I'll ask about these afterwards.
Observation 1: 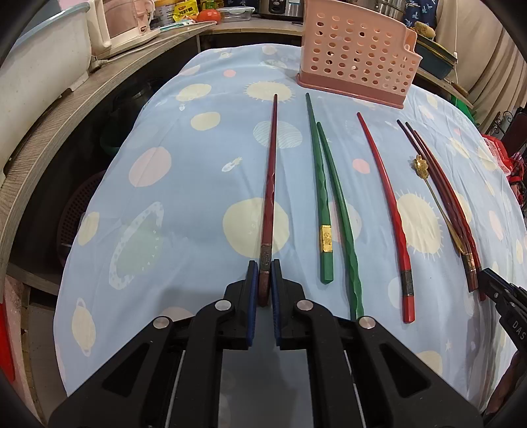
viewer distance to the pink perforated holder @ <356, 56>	19.2 centimetres.
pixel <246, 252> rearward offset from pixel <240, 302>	5.1 centimetres.
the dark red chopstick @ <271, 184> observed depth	15.8 centimetres.
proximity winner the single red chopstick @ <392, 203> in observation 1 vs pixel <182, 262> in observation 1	Pixel <182, 262> in observation 1.
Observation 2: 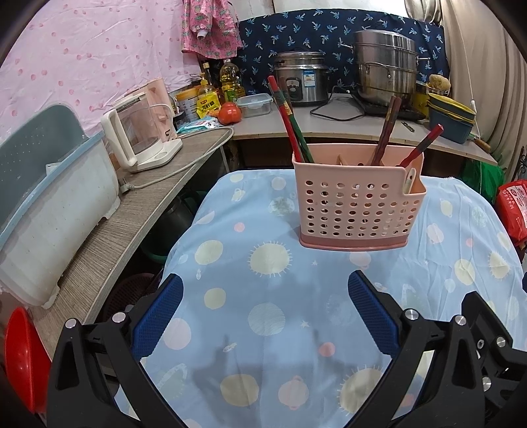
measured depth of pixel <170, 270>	32.6 centimetres.
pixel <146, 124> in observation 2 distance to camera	53.8 centimetres.
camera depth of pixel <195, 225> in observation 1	13.9 centimetres.
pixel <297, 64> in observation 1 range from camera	30.2 centimetres.
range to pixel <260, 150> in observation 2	79.1 centimetres.
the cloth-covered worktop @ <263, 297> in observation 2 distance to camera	26.3 centimetres.
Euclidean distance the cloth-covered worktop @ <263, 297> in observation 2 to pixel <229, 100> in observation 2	91.3 centimetres.
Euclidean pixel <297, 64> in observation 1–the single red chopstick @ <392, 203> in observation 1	31.5 centimetres.
